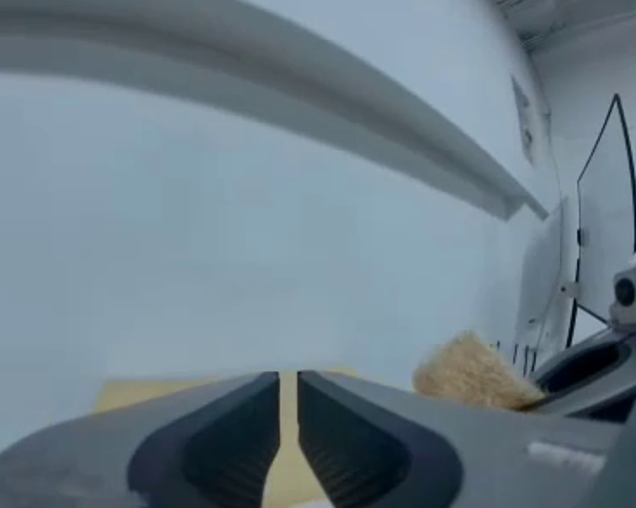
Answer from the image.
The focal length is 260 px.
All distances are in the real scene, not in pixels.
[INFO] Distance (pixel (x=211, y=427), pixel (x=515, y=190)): 148.8 cm
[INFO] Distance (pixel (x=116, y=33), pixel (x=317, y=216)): 61.5 cm
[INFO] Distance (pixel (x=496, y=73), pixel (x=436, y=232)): 87.9 cm
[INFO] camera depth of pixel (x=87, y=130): 33.9 cm
